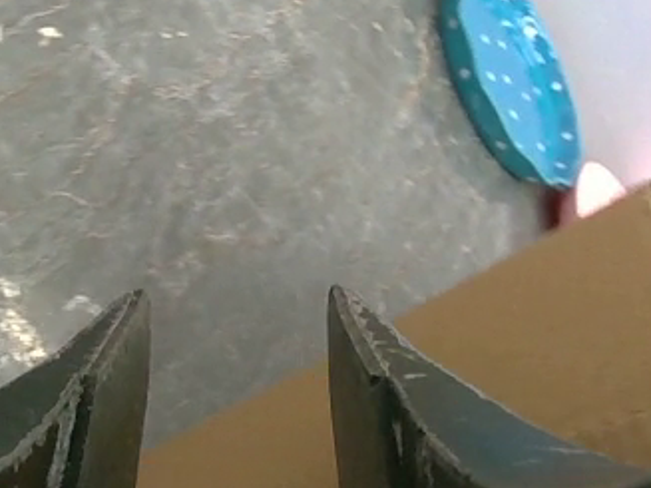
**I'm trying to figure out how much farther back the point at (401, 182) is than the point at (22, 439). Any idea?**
38.9 cm

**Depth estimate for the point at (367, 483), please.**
9.8 cm

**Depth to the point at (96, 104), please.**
29.1 cm

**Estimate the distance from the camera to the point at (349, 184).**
42.0 cm

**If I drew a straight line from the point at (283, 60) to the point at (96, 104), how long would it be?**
13.6 cm

